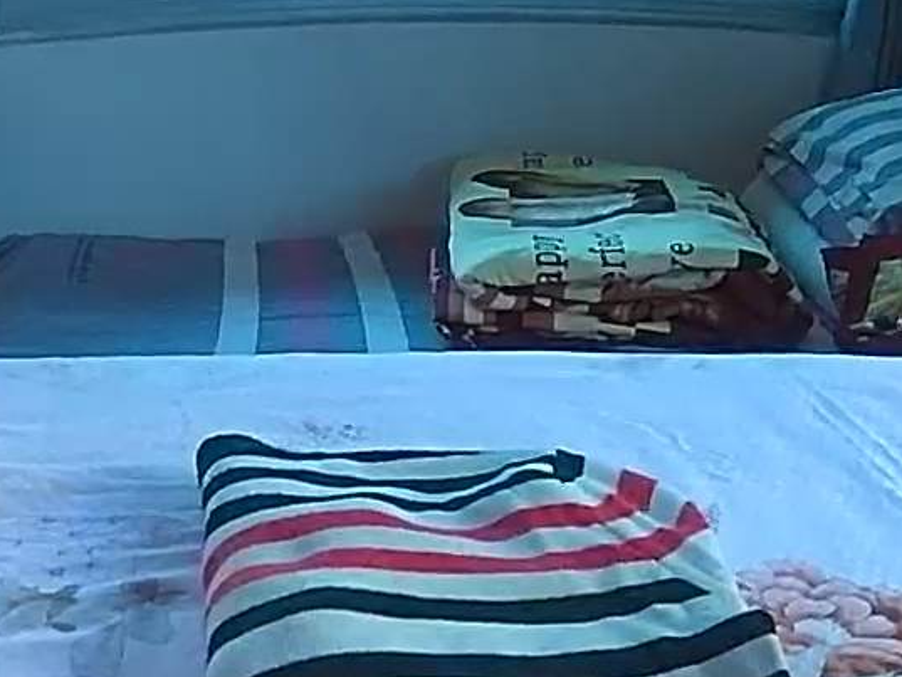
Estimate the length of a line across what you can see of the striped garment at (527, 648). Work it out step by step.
Real size ~ 21.7 cm
Edges: (208, 653), (776, 645)
Apparent size = sqrt((776 - 208)**2 + (653 - 645)**2) = 568 px
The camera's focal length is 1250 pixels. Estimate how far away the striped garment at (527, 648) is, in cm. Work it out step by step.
Distance = focal length * real size / apparent size = 1250 * 21.7 / 568 = 47.8 cm
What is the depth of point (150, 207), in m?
2.14
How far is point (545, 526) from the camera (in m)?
0.55
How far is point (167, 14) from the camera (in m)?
2.04
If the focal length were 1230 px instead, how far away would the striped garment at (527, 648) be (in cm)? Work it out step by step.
Distance = focal length * real size / apparent size = 1230 * 21.7 / 568 = 47.0 cm
